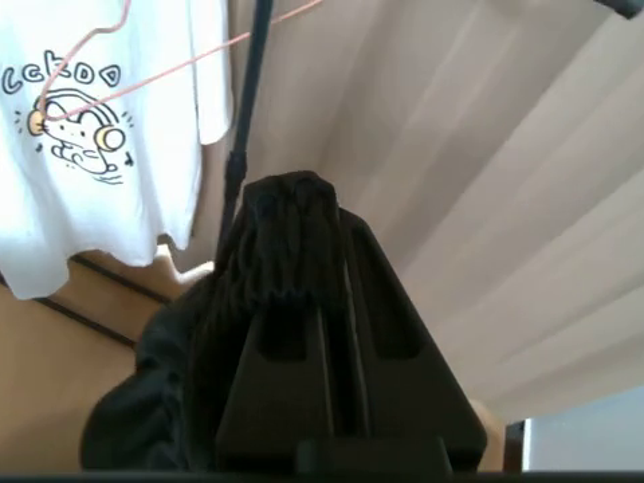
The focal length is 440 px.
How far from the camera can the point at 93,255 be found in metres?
1.37

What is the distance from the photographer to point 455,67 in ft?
2.12

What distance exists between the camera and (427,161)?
792 mm

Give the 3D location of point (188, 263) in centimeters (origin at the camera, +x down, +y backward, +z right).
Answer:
(7.1, -135.7, -42.3)

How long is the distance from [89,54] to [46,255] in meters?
0.47

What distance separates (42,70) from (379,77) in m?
0.51

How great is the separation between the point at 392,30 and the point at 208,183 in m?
0.56

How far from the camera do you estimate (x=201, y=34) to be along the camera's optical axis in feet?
2.14

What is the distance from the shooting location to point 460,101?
69.0 centimetres

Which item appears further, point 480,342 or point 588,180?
point 480,342

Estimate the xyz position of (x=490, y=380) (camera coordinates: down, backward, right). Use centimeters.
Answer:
(40.8, -131.5, 49.1)

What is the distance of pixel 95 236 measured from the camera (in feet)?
3.26

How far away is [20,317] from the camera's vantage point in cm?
120.7

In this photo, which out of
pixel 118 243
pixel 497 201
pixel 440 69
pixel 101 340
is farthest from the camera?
pixel 101 340

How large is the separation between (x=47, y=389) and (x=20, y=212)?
2.041ft

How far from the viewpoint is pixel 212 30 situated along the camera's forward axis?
652 millimetres

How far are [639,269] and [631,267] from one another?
0.042ft

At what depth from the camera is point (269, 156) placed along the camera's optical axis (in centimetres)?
89.0

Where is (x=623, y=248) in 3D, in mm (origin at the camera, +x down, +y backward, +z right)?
(13, -802, 528)

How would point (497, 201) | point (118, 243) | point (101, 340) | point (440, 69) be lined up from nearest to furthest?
point (440, 69), point (497, 201), point (118, 243), point (101, 340)

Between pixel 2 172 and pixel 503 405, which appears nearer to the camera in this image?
pixel 2 172

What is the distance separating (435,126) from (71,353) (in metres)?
1.13

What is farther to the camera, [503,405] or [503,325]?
[503,405]
